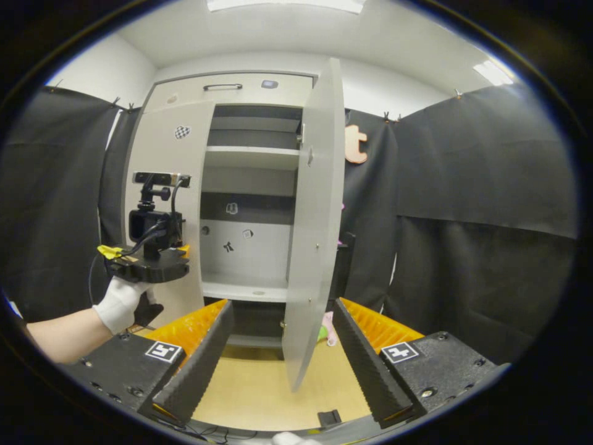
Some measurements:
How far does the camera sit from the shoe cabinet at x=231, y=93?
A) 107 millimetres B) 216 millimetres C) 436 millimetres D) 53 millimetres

C

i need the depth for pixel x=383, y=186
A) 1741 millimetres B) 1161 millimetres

B

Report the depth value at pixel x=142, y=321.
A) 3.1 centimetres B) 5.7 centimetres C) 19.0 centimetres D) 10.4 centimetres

C

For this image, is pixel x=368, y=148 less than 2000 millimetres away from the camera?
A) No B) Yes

B

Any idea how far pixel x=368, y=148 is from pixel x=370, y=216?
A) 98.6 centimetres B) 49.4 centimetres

B

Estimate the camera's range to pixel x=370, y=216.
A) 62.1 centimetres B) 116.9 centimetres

B

